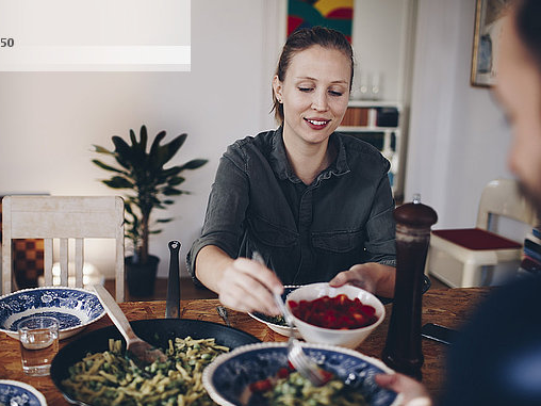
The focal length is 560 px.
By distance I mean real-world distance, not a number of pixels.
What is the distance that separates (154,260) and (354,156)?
7.58 feet

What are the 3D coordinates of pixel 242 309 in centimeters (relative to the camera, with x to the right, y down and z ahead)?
(-6, 22, 115)

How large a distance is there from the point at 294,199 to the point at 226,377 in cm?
92

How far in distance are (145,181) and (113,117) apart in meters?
0.60

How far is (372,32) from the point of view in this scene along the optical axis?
5411mm

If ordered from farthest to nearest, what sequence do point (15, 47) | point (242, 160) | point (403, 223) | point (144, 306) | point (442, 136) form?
point (442, 136)
point (15, 47)
point (242, 160)
point (144, 306)
point (403, 223)

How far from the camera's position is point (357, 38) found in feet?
17.7

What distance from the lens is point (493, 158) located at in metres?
3.89

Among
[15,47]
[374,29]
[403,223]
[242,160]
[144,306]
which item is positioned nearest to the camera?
[403,223]

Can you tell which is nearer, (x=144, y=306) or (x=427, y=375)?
(x=427, y=375)

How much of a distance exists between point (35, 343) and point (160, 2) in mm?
3219

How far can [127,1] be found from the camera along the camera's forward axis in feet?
12.4

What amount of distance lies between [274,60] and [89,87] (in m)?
1.32

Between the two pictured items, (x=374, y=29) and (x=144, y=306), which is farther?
(x=374, y=29)

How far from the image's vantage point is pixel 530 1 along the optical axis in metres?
0.51

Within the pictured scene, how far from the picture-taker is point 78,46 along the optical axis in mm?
3790

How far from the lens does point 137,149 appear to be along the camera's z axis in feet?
11.7

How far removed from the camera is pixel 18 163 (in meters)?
3.86

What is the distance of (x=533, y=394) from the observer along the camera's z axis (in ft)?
1.49

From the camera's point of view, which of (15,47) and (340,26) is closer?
(15,47)

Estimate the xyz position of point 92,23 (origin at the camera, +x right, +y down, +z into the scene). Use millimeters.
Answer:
(-1209, -1213, 3785)

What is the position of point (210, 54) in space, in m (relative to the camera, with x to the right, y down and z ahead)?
(-0.43, -1.05, 3.97)

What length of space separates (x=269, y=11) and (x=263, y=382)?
352 cm
